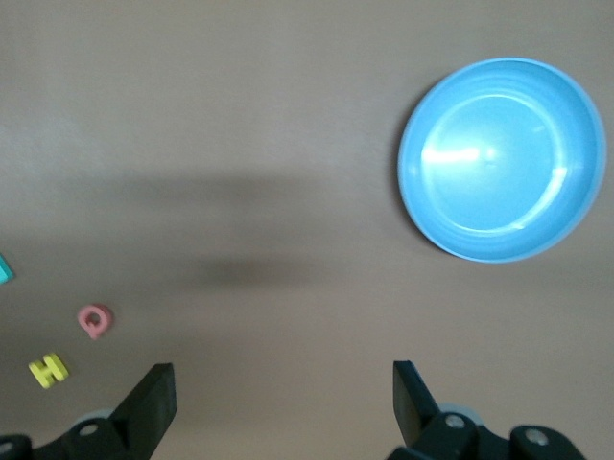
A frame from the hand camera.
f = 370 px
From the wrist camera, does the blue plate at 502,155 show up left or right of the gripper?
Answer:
To grasp the blue plate at 502,155, the jaws have to slide right.
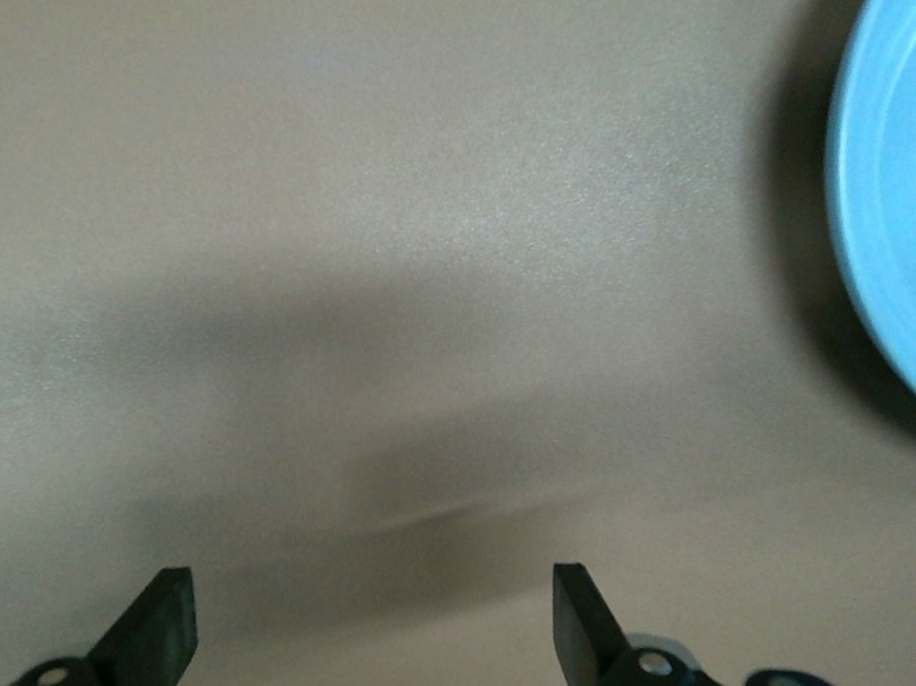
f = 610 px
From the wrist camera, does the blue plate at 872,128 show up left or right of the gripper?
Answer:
To grasp the blue plate at 872,128, the jaws have to slide right.
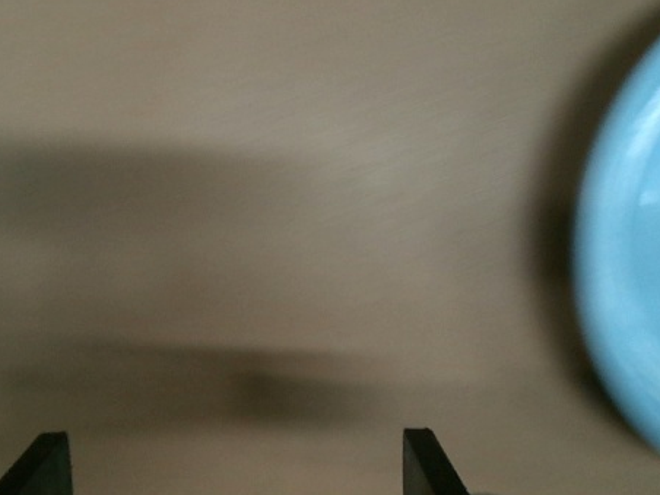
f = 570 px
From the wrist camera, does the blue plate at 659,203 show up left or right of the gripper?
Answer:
To grasp the blue plate at 659,203, the jaws have to slide right.
